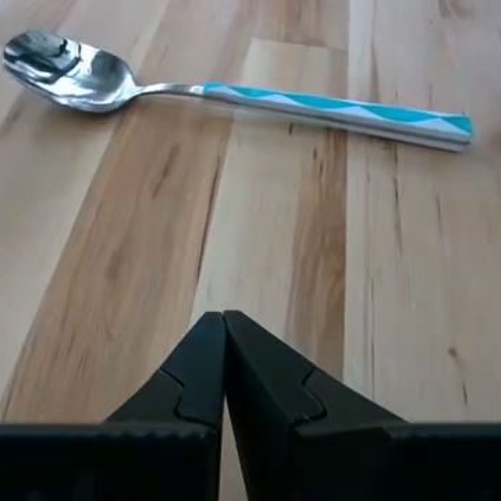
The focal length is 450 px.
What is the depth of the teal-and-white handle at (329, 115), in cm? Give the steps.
True size ≈ 9.2 cm
Opposite edges: (221, 101), (472, 134)
Size in pixels = sqrt((472 - 221)^2 + (134 - 101)^2) = 253 px
Depth = focal length * true size / size in pixels = 450 * 9.2 / 253 = 16.4 cm
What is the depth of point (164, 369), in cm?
7.3
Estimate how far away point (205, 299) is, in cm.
13.4
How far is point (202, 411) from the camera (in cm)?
6.0
